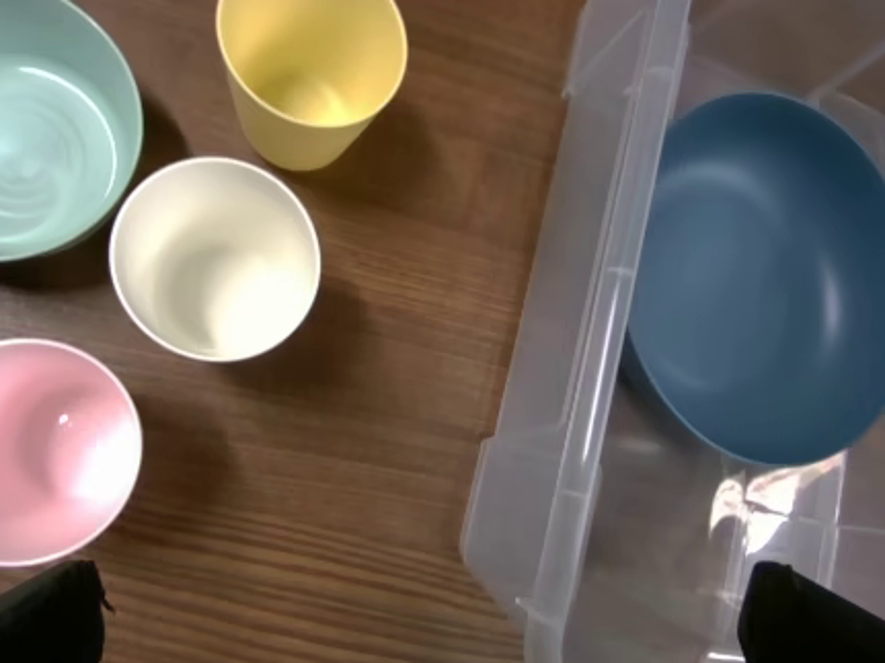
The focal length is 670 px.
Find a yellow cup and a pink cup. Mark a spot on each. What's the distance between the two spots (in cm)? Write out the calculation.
Yellow cup: pixel (313, 40), depth ≈ 32.2 cm
Pink cup: pixel (21, 432), depth ≈ 29.5 cm
Difference in the image plane ≈ 22.5 cm
Depth difference = 32.2 − 29.5 = 2.7 cm
Distance = √(difference in the image plane² + depth difference²) = √(22.5² + 2.7²) = 22.7 cm
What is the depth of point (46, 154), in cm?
31.3
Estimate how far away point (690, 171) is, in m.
0.403
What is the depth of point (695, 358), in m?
0.392
